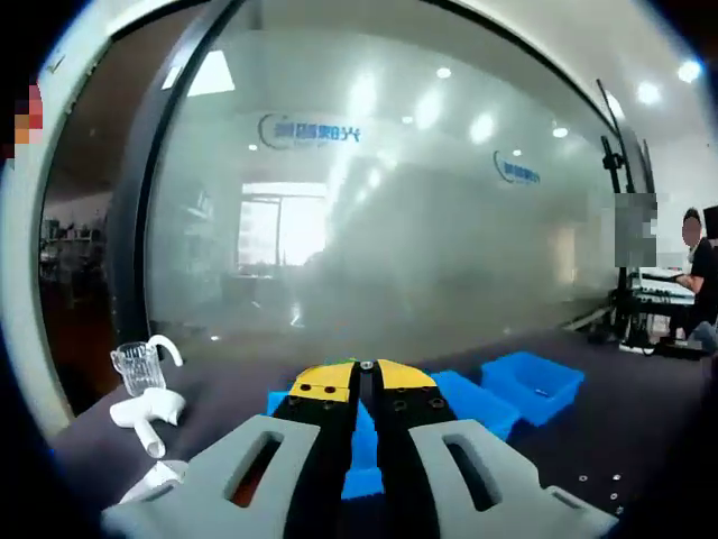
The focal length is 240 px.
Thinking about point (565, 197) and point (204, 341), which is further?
point (565, 197)

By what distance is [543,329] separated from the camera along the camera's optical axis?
624 millimetres

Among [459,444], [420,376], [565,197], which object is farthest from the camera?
[565,197]

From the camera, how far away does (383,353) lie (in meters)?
0.516

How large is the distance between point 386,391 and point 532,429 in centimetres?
31.3

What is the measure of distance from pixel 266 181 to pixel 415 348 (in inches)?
20.01

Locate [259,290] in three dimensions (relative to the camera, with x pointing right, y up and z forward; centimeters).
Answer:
(-22.0, -6.5, 45.7)

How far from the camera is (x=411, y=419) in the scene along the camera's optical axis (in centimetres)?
6.1

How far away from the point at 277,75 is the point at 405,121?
1.185ft

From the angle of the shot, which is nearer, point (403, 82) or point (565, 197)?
point (403, 82)

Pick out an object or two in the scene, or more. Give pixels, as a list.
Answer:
- bins (533, 387)
- person (701, 258)
- clear cup (140, 365)

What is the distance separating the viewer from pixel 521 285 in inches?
24.17

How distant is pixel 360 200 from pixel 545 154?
31.05 inches

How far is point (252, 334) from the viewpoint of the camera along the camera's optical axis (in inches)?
17.82

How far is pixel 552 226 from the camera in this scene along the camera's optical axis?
66.0 centimetres

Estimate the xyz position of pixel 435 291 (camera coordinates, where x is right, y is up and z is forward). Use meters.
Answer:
(0.165, -0.077, 0.543)

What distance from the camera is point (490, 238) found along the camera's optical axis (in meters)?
0.583

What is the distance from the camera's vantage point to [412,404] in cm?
7.0
